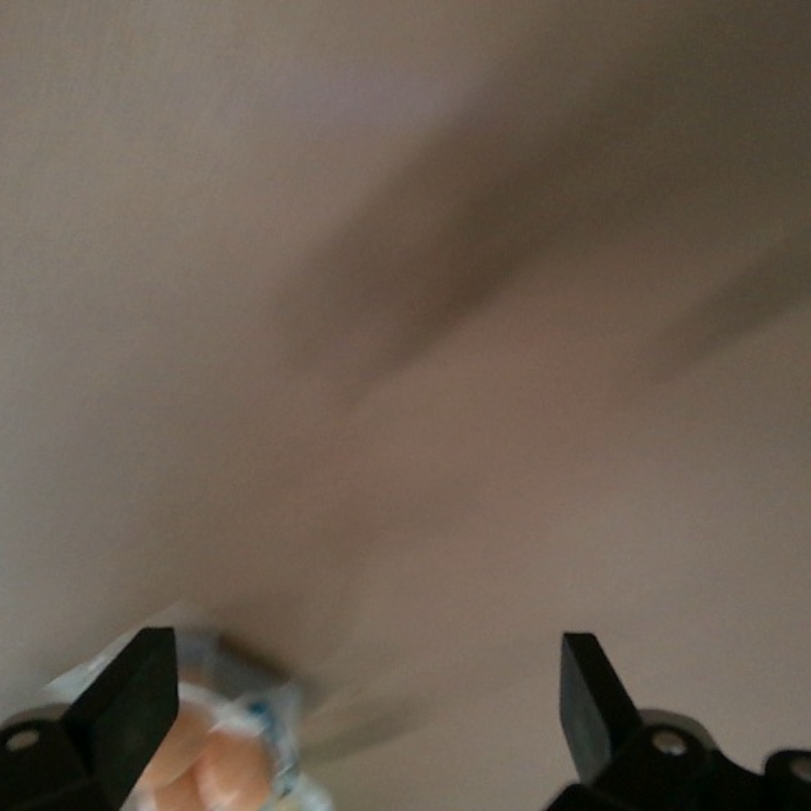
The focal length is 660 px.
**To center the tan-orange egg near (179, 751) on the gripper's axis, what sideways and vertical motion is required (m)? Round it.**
To center the tan-orange egg near (179, 751) on the tool axis, the gripper moves 0.11 meters left and 0.14 meters down.

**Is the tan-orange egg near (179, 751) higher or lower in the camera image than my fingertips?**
In the camera image, the tan-orange egg near (179, 751) appears lower than the fingertips.

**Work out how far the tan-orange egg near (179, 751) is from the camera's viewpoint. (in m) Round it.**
It's about 0.35 meters away.

